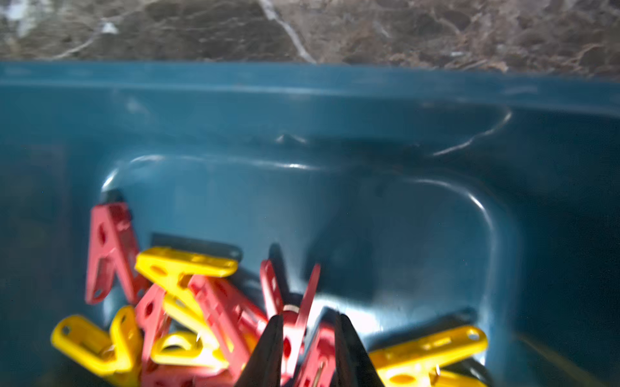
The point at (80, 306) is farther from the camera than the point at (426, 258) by two centimetres.
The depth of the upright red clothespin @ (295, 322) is eleven centimetres.
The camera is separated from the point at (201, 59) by twelve centimetres.
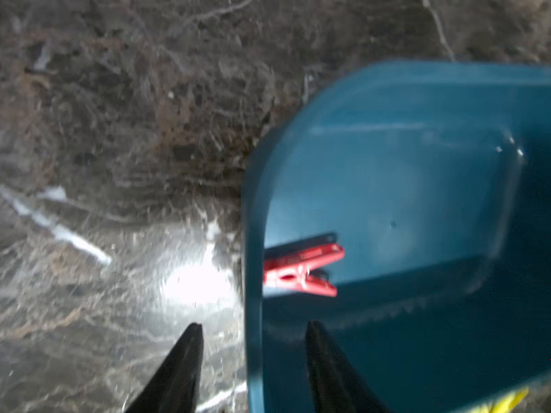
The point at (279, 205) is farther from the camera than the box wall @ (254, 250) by seven centimetres.
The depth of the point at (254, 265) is seven centimetres.
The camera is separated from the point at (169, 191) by twelve centimetres.
